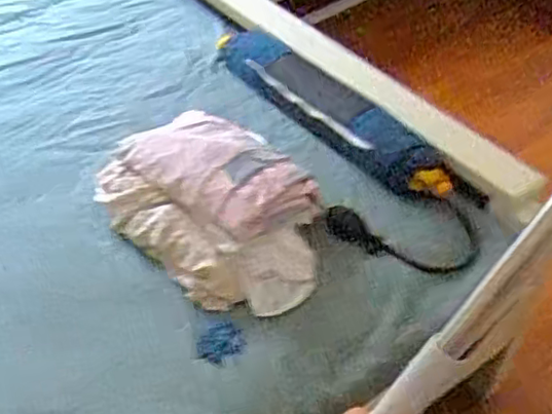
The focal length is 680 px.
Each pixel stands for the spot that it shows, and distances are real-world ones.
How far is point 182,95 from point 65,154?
9.43 inches

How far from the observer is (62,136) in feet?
3.808

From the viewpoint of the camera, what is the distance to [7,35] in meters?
1.342

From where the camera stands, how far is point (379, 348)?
0.865m

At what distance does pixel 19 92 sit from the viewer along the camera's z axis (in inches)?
49.12

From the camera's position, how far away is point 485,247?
37.60 inches

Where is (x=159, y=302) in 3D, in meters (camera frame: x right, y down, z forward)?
(-0.156, 0.128, 0.893)

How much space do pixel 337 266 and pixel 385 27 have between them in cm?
168.4

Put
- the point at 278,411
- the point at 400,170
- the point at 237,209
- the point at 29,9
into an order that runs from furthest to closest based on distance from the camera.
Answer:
the point at 29,9
the point at 400,170
the point at 237,209
the point at 278,411

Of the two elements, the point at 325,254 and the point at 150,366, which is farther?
the point at 325,254

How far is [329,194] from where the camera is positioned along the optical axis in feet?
3.234

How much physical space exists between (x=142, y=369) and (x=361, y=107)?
56.6cm

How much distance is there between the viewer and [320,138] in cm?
107.0

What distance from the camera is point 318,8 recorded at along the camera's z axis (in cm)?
219.0

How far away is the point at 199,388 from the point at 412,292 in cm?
31.8

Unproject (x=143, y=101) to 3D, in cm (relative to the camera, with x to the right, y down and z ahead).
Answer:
(-23.8, -18.6, 123.2)

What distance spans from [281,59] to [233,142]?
0.283 m

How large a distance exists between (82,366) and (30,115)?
553 mm

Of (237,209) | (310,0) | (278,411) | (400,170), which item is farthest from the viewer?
(310,0)

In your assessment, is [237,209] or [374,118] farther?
[374,118]

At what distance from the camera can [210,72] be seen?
1258 millimetres

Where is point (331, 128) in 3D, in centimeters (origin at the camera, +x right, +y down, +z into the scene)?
(8.6, -12.0, 108.5)

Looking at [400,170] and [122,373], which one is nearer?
[122,373]
